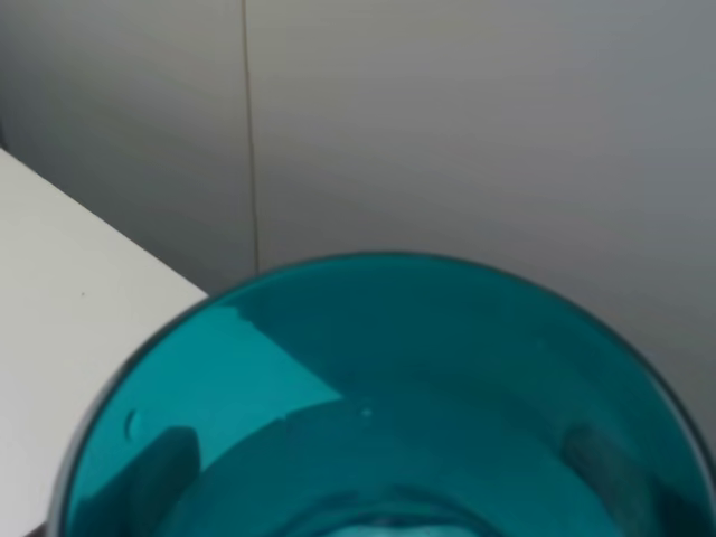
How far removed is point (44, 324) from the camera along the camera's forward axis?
1.148ft

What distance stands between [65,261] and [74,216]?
4.5 cm

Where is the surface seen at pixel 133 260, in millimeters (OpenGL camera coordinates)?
(-131, 6, -394)

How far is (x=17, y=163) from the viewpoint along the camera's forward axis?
468 mm

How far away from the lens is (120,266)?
38.9 cm

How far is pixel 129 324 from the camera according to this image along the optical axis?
353 millimetres

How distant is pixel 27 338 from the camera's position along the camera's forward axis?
342 millimetres

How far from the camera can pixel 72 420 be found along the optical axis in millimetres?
307

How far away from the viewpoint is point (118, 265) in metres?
0.390

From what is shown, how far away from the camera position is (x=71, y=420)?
30.7cm

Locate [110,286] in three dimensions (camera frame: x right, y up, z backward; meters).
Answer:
(-0.137, -0.009, -0.375)

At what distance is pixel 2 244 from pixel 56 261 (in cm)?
3.7

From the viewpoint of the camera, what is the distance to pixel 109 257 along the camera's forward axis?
0.395m

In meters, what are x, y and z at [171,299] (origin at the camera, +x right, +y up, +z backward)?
(-0.102, -0.016, -0.369)

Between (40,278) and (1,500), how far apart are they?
5.52 inches
